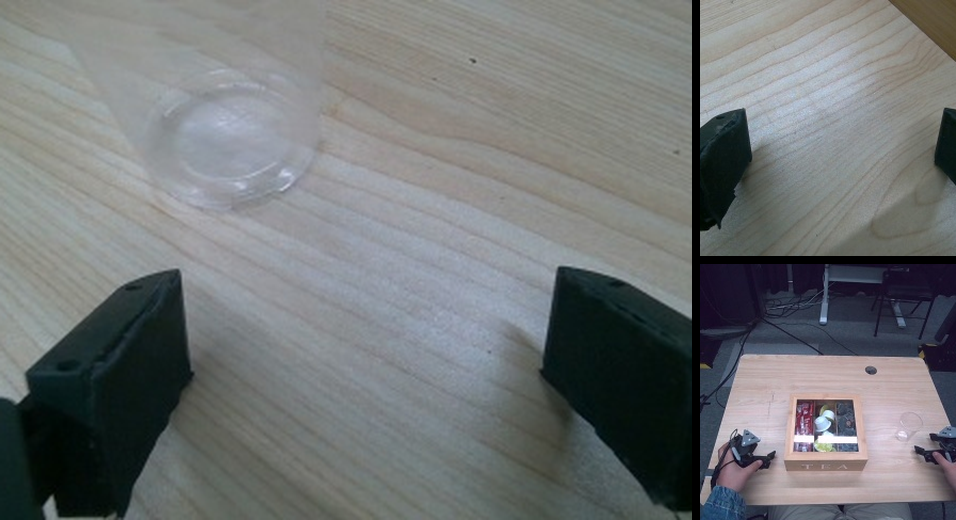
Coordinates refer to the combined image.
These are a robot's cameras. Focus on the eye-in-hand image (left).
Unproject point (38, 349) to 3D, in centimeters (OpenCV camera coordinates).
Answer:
(-6.8, 2.0, 10.1)

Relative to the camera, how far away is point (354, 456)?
0.09 metres

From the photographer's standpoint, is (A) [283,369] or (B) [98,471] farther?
(A) [283,369]

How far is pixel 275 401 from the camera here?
98 millimetres

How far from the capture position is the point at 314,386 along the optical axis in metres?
0.10

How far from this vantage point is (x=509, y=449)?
96mm

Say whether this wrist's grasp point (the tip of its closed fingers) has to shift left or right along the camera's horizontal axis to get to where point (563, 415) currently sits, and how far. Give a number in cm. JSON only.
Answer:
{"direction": "right", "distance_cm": 4.1}

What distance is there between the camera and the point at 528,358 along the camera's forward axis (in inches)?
4.14

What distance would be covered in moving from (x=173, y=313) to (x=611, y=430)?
73mm

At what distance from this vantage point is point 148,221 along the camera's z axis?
4.67 inches

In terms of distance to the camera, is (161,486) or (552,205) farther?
(552,205)

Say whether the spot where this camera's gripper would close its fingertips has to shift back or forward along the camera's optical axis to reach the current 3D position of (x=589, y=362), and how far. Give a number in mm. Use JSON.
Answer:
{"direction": "back", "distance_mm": 36}

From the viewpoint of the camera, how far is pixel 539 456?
9.5 centimetres

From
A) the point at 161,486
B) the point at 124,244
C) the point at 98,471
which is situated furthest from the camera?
the point at 124,244

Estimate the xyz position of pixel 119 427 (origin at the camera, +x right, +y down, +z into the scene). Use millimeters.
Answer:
(-31, 23, 62)

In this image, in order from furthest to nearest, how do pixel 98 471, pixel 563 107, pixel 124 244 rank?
pixel 563 107
pixel 124 244
pixel 98 471

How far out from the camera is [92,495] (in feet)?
0.20

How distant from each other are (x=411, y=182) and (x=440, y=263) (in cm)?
2.5

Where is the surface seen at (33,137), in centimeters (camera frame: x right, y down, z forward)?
(-9.0, -3.5, 13.1)

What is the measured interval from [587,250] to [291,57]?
0.282 feet

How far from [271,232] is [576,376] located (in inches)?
2.91

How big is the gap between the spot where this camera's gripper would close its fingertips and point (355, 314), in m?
0.008

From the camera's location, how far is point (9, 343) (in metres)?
0.10

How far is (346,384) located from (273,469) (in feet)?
0.07

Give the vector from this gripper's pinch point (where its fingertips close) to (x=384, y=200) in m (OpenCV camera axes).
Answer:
(0.006, -0.022, 0.012)

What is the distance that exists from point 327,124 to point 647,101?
0.10m

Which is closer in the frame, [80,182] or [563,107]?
[80,182]
